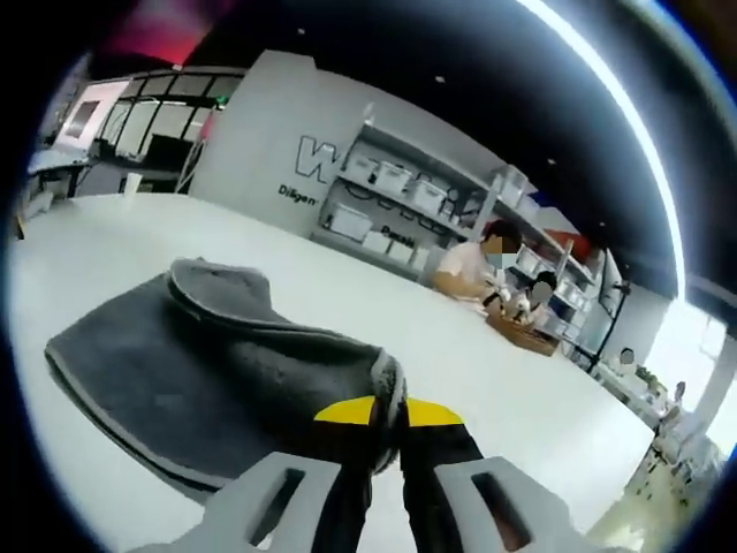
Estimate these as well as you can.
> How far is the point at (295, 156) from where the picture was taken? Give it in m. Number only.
2.37
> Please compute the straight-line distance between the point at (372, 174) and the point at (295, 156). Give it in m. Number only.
0.98
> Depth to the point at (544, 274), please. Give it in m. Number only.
1.66
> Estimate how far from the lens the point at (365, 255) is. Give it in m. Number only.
2.64
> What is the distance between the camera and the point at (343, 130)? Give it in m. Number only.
2.39
